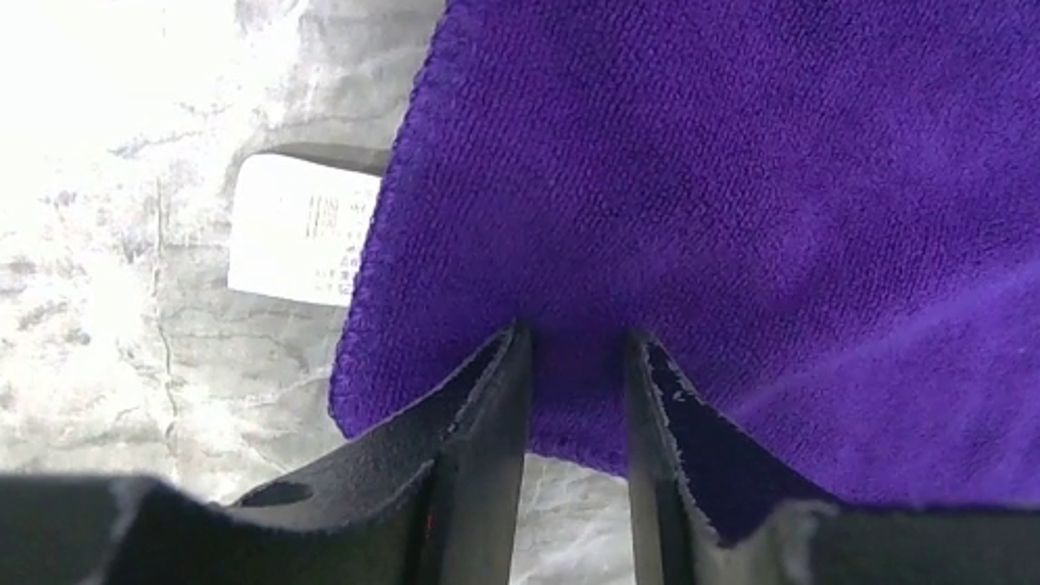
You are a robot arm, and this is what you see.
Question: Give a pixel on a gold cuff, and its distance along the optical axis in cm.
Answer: not in frame

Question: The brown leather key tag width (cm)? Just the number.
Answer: no brown leather key tag visible

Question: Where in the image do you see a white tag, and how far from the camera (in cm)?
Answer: (308, 228), 13.3 centimetres

